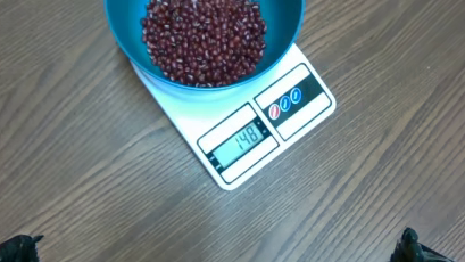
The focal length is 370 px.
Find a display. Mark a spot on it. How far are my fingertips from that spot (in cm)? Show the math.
Where the fingertips would meet: pixel (217, 257), depth ≈ 9.5 cm
Display: pixel (233, 148), depth ≈ 37.3 cm
Forward = object depth - fingertip depth = 37.3 - 9.5 = 27.8 cm
Right of the fingertips ≈ 1.4 cm
Down from the fingertips ≈ -1.1 cm
Straight-line distance = √(forward² + right² + down²) = √(27.8² + 1.4² + (-1.1)²) = 27.9 cm
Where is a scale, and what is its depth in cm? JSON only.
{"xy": [240, 123], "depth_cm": 37.5}
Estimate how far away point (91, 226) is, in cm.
36.8
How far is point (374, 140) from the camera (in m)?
0.402
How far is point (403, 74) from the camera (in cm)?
41.6
